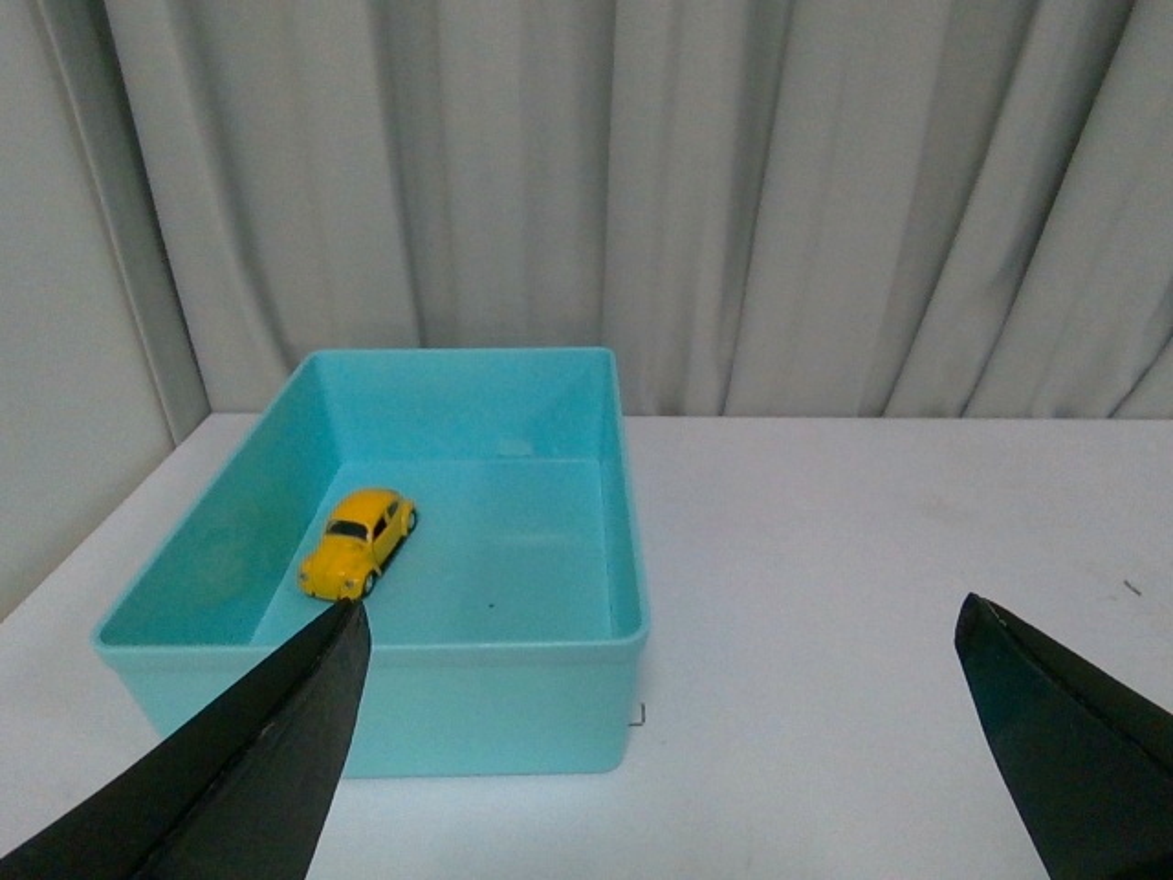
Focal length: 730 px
**The toy seen at column 372, row 521 width? Measure in m.**
0.043 m

**The toy seen at column 372, row 521 from the turquoise plastic bin seen at column 506, row 613, distance? Measure in m.**
0.106 m

**The toy seen at column 372, row 521 length? Measure in m.**
0.083 m

